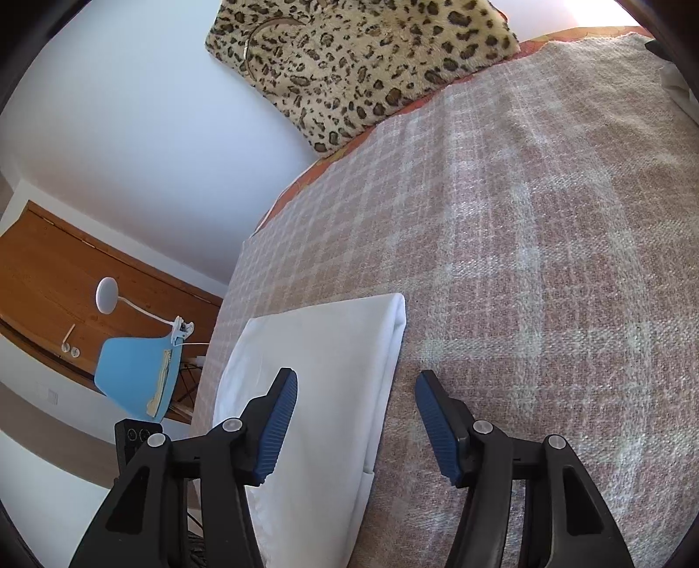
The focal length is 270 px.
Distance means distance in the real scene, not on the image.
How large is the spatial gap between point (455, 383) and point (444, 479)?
4.5 cm

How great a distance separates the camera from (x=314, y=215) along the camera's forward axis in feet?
1.057

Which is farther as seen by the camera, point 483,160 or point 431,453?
point 483,160

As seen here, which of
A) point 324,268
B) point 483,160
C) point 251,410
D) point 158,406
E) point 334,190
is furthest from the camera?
point 158,406

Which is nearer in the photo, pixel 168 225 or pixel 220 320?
pixel 220 320

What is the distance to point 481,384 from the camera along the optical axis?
0.104 m

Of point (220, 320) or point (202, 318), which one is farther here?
point (202, 318)

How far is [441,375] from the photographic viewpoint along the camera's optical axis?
0.121 m

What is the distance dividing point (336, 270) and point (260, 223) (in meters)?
0.494

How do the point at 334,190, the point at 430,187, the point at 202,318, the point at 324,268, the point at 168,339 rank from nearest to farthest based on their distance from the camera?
the point at 430,187 < the point at 324,268 < the point at 334,190 < the point at 168,339 < the point at 202,318

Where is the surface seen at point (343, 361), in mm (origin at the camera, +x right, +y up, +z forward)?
(-6, -35, 163)

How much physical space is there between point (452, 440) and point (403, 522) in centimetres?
6.8

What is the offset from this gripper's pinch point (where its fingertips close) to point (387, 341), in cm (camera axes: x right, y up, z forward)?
(1.8, 1.6, 1.4)

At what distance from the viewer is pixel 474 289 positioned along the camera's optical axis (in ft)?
0.407

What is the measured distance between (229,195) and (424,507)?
2.996 feet

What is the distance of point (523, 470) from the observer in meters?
0.058

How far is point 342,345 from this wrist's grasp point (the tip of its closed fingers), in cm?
4.2

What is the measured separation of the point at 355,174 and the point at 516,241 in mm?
214

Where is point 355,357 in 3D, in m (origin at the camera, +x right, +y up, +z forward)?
(0.002, -0.032, 0.156)

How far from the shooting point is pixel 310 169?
46.8 cm

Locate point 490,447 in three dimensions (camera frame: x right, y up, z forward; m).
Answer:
(0.040, -0.042, 0.064)

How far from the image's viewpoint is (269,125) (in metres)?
0.482

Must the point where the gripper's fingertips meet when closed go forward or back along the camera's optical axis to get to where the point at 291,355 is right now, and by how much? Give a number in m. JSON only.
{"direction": "forward", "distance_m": 0.081}

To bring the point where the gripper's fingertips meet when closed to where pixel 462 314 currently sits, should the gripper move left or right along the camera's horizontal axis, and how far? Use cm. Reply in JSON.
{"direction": "right", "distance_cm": 5.2}

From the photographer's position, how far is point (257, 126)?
19.18 inches

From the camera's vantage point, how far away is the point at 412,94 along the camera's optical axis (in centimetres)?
24.8

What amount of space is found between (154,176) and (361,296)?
976 mm
